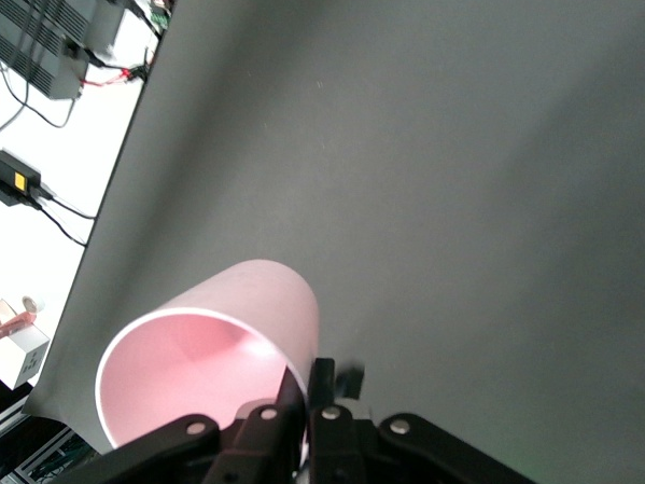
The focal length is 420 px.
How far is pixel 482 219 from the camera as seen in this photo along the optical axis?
55.1 cm

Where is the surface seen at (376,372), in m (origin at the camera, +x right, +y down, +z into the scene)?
(0.090, 0.217, 0.692)

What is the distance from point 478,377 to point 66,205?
2.619ft

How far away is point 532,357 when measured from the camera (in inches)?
23.38

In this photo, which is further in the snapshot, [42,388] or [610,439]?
[42,388]

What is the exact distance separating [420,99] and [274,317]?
0.455 metres

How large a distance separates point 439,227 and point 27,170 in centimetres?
77.0

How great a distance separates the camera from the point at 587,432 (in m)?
0.606

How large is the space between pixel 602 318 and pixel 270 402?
568mm

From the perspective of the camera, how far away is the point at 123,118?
2.250 ft

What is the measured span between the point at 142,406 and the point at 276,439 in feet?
0.276

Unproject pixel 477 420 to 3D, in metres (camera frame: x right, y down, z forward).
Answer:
(0.248, 0.287, 0.659)

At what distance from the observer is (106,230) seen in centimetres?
78.1

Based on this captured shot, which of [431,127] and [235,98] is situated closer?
[431,127]

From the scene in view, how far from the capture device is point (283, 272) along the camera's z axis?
197 mm

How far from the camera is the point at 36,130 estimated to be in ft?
2.485

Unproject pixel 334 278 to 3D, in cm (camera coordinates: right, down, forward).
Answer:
(1.9, 5.8, 65.7)

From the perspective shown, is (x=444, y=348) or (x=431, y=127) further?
(x=444, y=348)

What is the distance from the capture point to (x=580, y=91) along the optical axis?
0.469 m

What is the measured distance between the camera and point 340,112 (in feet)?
1.852

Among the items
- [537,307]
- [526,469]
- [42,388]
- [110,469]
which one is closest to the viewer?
[110,469]

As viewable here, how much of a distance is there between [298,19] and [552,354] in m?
0.576

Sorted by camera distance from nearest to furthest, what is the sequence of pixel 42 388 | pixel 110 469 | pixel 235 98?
1. pixel 110 469
2. pixel 235 98
3. pixel 42 388
